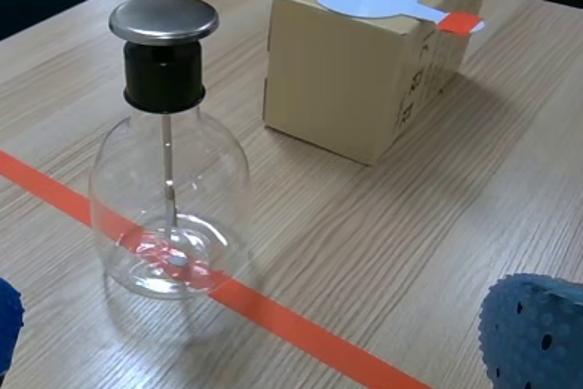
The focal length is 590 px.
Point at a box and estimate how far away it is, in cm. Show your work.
Location: (352, 79)
Endpoints: (266, 123), (408, 18)
Span in the image = √((408 − 266)² + (123 − 18)²) = 177 px
Real span ≈ 13.1 cm
Depth = focal length × real span / span in the image = 590 × 13.1 / 177 = 43.7 cm
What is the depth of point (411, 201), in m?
0.404
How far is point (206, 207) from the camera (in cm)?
30.2
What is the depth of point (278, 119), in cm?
45.8
